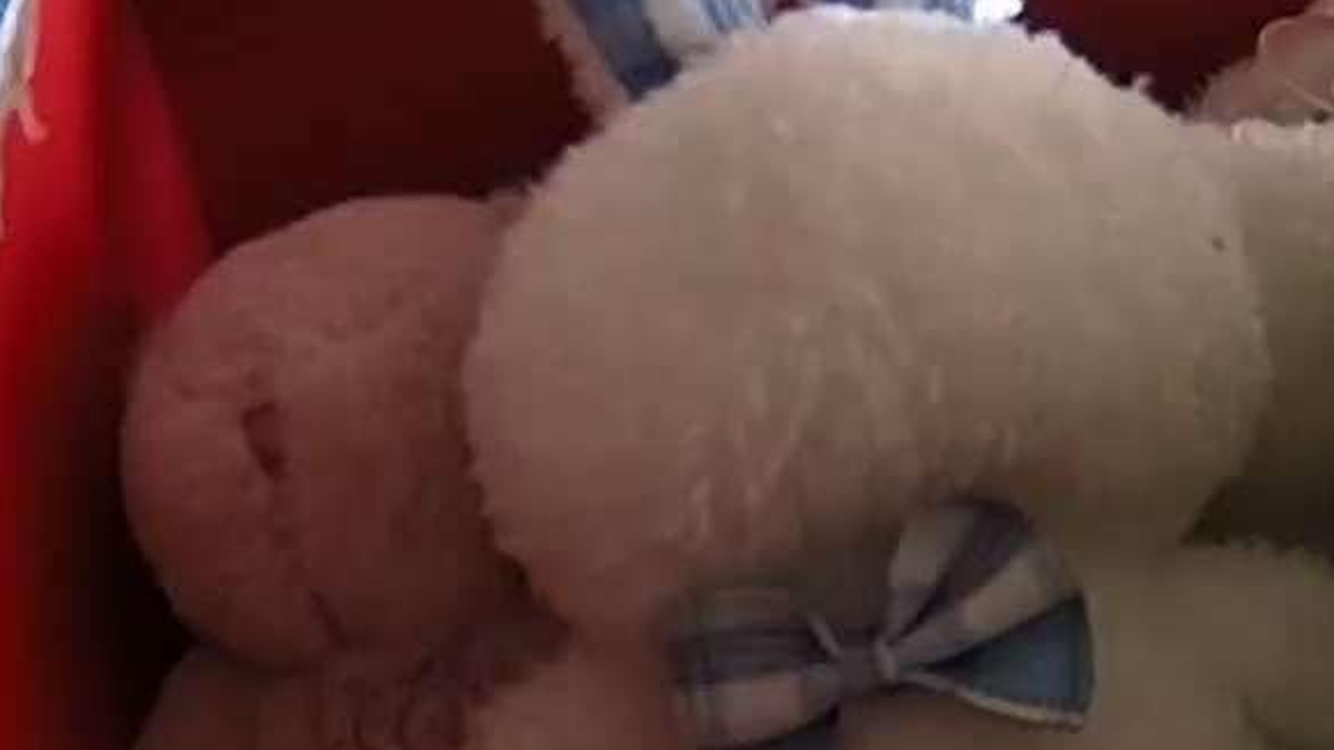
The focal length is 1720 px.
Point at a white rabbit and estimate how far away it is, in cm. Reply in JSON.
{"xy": [898, 550], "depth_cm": 15.3}
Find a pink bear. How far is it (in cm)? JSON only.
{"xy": [300, 645], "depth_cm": 19.3}
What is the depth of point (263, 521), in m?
0.18
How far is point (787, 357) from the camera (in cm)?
14.5
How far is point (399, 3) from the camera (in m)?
0.23
